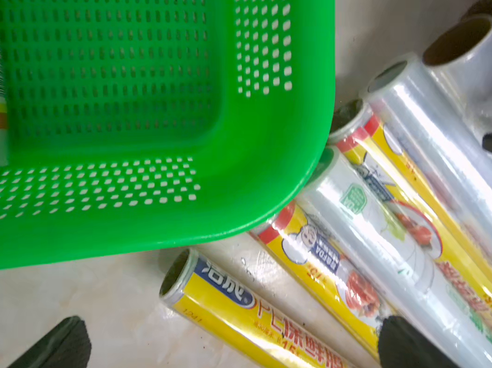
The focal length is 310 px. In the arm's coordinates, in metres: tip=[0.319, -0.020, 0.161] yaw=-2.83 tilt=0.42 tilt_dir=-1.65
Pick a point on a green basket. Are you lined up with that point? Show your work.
Green basket: pixel (118, 37)
Spot straight below the gripper: (197, 214)
Error right in the picture ~ -0.054 m
Error up in the picture ~ 0.120 m
Picture right, in the arm's axes = (cos(yaw), sin(yaw)) = (cos(-2.83), sin(-2.83)) = (-0.952, -0.307)
Picture up, in the arm's axes = (-sin(yaw), cos(yaw)) = (0.307, -0.952)
Move = error right * picture right + error up * picture up = -0.054 * (-0.952, -0.307) + 0.120 * (0.307, -0.952) = (0.088, -0.098) m
Goal = tip + move = (0.319, -0.020) + (0.088, -0.098) = (0.407, -0.118) m
Distance to move = sqrt(0.088**2 + (-0.098)**2) = 0.132 m
Lined up (within 0.02 m)? 0.132 >= 0.02, so no
